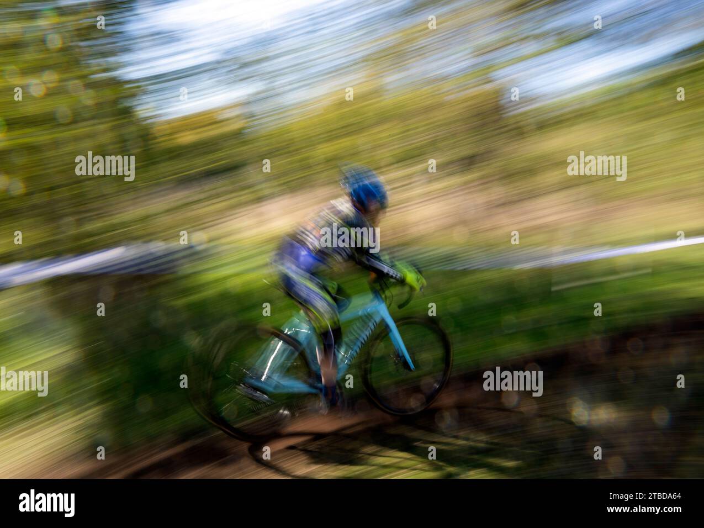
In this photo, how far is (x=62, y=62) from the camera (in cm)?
381

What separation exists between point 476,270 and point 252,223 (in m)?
1.88

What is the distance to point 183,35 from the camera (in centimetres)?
375

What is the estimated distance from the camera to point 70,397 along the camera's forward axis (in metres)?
3.75

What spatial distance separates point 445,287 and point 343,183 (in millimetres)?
1194

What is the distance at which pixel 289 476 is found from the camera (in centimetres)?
368

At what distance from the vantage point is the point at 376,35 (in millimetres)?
3798

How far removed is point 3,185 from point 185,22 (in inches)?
77.1

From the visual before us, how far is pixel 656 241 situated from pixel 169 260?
397 centimetres

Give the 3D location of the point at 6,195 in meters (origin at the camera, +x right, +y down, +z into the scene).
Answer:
(-2.77, -0.55, 3.81)

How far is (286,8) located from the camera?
3.74 meters

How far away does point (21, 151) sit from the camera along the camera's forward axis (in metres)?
3.80

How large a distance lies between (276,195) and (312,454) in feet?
6.78

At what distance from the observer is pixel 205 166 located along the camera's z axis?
386 centimetres

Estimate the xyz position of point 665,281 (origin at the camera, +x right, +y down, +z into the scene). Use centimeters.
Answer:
(253, 15, 386)

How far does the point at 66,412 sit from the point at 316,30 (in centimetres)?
359

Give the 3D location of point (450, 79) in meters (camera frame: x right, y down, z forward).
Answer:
(0.80, -1.49, 3.85)

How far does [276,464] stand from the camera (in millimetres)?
3691
